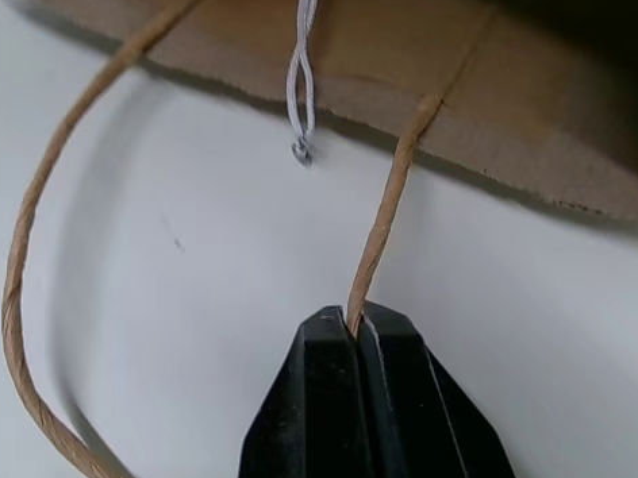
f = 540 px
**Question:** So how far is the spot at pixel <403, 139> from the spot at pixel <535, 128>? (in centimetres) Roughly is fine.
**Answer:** Around 3 cm.

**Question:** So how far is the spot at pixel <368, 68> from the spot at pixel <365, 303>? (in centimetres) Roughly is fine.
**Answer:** Around 6 cm.

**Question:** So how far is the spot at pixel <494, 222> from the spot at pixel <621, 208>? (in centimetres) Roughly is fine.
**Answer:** Around 2 cm.

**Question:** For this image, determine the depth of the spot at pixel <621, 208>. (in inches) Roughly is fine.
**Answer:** Around 4 in.

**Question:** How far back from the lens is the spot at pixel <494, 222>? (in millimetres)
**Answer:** Around 115 mm.

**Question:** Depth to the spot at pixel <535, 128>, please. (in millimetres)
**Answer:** Around 111 mm.

